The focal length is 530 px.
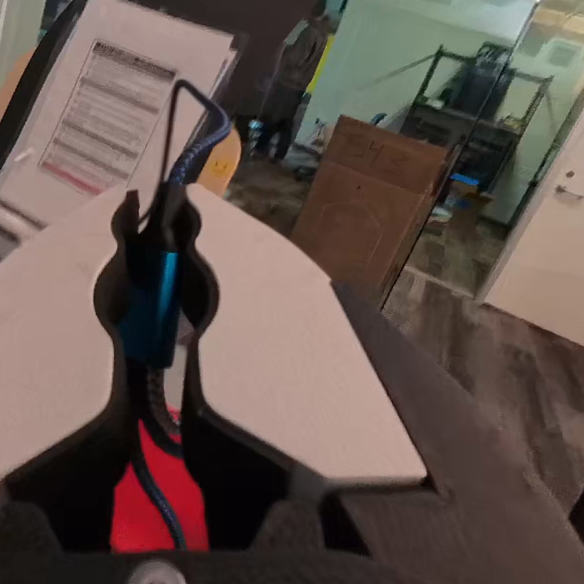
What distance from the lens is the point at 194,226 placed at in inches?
4.28

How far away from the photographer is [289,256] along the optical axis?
0.343 feet

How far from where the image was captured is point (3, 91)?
60.8 centimetres

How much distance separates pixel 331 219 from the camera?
2968mm

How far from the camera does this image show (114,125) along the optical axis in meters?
0.58

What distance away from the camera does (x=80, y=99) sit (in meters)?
0.59

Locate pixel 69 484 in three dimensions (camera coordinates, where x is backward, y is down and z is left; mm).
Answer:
(-68, 25, 29)

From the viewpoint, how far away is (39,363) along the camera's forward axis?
75mm

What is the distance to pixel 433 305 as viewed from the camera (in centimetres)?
371.6

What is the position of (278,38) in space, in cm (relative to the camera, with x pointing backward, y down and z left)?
(-60.2, -29.6, 1.5)

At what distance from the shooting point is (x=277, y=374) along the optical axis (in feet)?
0.27

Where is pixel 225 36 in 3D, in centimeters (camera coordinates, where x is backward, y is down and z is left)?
(-55.5, -28.2, 7.2)
